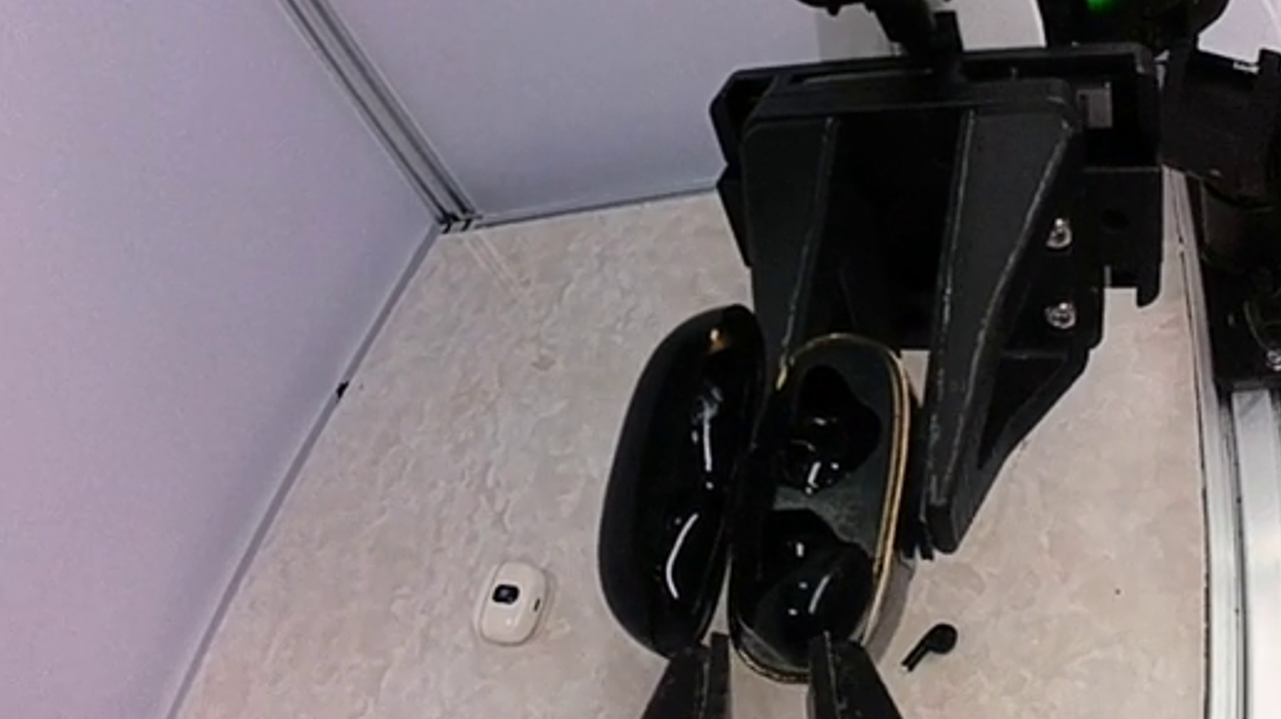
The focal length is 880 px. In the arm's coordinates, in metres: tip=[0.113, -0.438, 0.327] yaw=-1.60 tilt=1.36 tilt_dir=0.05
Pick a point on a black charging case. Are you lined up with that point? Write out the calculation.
Black charging case: pixel (777, 501)
Where the gripper would land, going straight down: below the picture
Error right in the picture ≈ -0.002 m
Error up in the picture ≈ 0.032 m
Picture right, in the arm's axes = (cos(yaw), sin(yaw)) = (cos(-1.60), sin(-1.60)) = (-0.029, -1.000)
Picture up, in the arm's axes = (-sin(yaw), cos(yaw)) = (1.000, -0.029)
Move = error right * picture right + error up * picture up = -0.002 * (-0.029, -1.000) + 0.032 * (1.000, -0.029) = (0.032, 0.001) m
New position = tip + move = (0.113, -0.438) + (0.032, 0.001) = (0.145, -0.437) m
Length of the move = sqrt(0.032^2 + 0.001^2) = 0.032 m
Lined up (within 0.02 m)? 0.032 >= 0.02, so no
